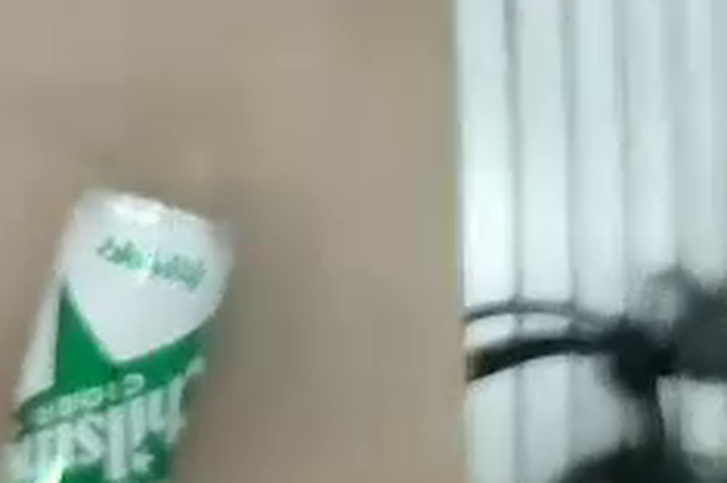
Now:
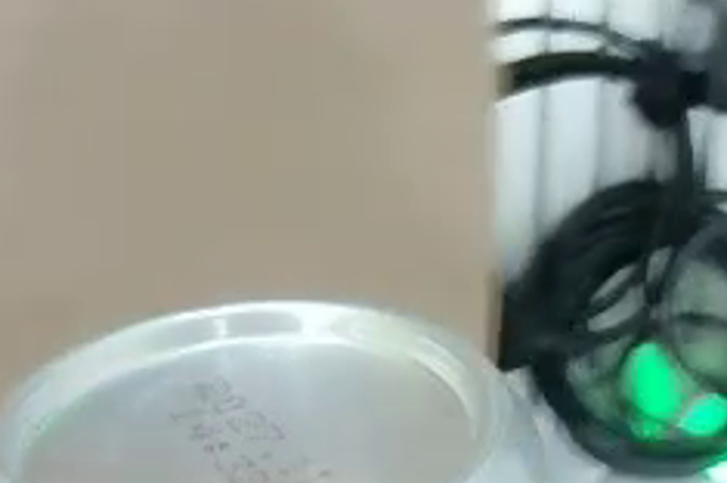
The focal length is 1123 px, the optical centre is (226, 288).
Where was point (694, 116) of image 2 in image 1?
[664, 385]
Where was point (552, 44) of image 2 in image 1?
[523, 327]
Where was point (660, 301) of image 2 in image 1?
out of view
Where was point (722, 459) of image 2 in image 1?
out of view
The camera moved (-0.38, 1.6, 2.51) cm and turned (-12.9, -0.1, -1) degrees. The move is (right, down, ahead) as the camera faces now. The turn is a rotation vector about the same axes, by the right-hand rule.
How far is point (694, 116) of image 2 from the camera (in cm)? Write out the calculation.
Same point in image 1: (664, 385)
Lens distortion: too large to triangulate
Depth by eye ≈ 49.5 cm
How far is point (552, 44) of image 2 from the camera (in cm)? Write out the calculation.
Same point in image 1: (523, 327)
Lens distortion: too large to triangulate
Depth by eye ≈ 49.2 cm
